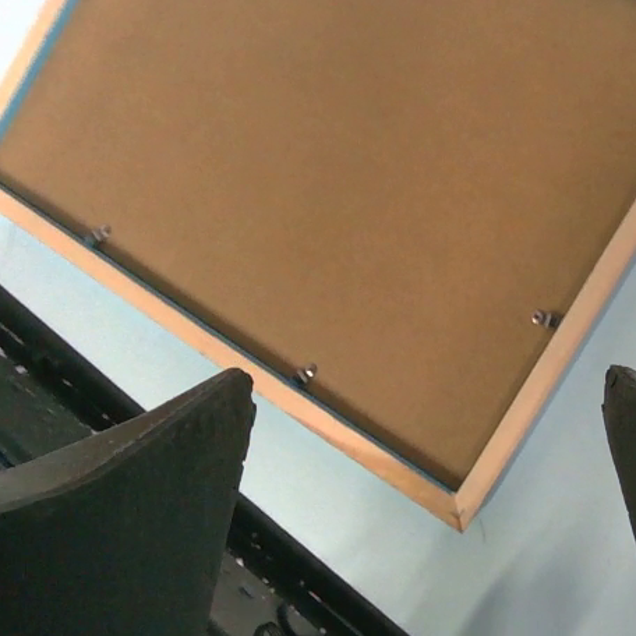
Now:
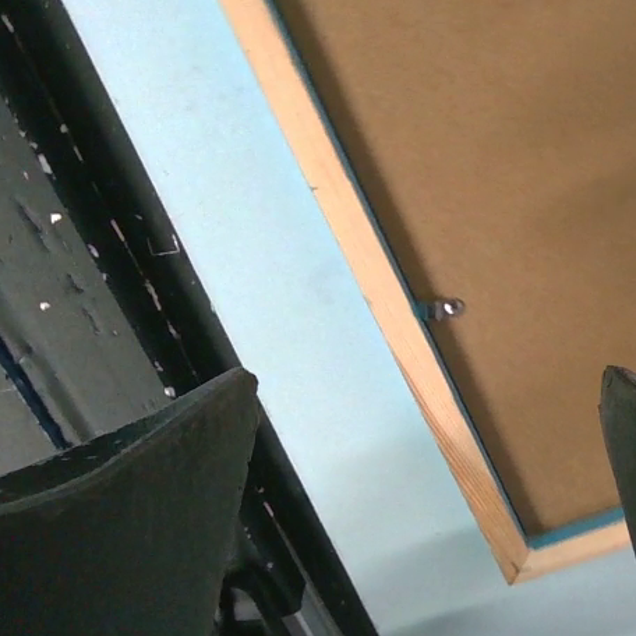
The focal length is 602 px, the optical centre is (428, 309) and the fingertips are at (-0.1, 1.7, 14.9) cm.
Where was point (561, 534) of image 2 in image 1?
[470, 473]
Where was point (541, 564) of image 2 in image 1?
[468, 502]
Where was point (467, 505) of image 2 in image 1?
[389, 485]
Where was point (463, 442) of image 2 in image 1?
[364, 445]
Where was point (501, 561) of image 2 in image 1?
[440, 515]
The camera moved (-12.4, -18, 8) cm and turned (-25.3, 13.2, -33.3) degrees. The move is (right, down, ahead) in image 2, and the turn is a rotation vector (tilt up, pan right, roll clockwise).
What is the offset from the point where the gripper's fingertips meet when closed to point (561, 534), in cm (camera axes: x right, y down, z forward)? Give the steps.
In image 1: (470, 473)
Lens distortion: small
With the camera's turn undone = (470, 473) rotated by (25.3, -13.2, 33.3) degrees = (316, 172)
Disparity in y = 172 - 534 = -362 px
Pixels from centre = 172 - 309 = -137 px
Depth = (focal length * move down - pixels from centre * move ahead) / disparity = (602 * (-18) - (-137) * 8) / (-362) = (-10836 - (-1096)) / (-362) = -9740 / (-362) = 26.9 cm
Right of the camera = (x - centre x) * depth / focal length = (561 - 428) * 26.9 / 602 = 5.9 cm
Down from the camera = (y - centre y) * depth / focal length = (534 - 309) * 26.9 / 602 = 10.1 cm
From the fingertips = (right, down, depth) - fingertips = (5.9, 10.1, 26.9) - (-0.1, 1.7, 14.9) = (6.0, 8.4, 12.0) cm
Would closing now pinch that exact spot? no
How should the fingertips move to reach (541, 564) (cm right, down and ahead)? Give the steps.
In image 1: (468, 502)
Lens distortion: small
With the camera's turn undone = (468, 502) rotated by (25.3, -13.2, 33.3) degrees = (299, 194)
Disparity in y = 194 - 564 = -370 px
Pixels from centre = 194 - 309 = -115 px
Depth = (focal length * move down - pixels from centre * move ahead) / disparity = (602 * (-18) - (-115) * 8) / (-370) = (-10836 - (-920)) / (-370) = -9916 / (-370) = 26.8 cm
Right of the camera = (x - centre x) * depth / focal length = (541 - 428) * 26.8 / 602 = 5.0 cm
Down from the camera = (y - centre y) * depth / focal length = (564 - 309) * 26.8 / 602 = 11.4 cm
From the fingertips = (right, down, depth) - fingertips = (5.0, 11.4, 26.8) - (-0.1, 1.7, 14.9) = (5.1, 9.7, 11.9) cm
Would closing now pinch that exact spot? no
